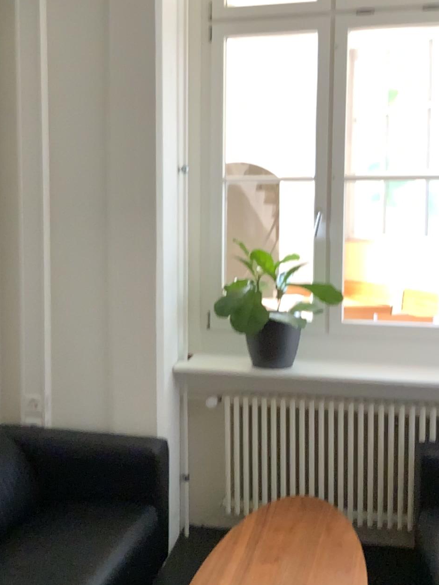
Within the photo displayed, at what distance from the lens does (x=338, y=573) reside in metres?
2.73

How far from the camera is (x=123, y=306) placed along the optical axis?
350 centimetres

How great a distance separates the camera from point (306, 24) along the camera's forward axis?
372 cm

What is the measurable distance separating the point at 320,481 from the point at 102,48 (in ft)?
7.62

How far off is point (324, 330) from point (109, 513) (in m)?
1.40

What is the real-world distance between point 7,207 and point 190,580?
185cm

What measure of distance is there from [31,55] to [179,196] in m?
1.02

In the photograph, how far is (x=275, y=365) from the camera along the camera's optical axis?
3.71 metres

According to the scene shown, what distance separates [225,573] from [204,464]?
1.26 meters

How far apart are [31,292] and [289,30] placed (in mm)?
1820

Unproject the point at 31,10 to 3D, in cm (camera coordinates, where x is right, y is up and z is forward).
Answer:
(-87, 130, 338)

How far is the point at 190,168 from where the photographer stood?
3914 mm

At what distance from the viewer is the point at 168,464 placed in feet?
13.1

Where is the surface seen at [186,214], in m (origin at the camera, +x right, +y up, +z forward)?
(-0.17, 0.41, 3.95)

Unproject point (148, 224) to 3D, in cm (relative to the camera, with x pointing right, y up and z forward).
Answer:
(-33, 31, 342)

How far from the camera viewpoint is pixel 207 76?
3882 millimetres

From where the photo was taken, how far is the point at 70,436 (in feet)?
11.0

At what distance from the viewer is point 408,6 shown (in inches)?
142
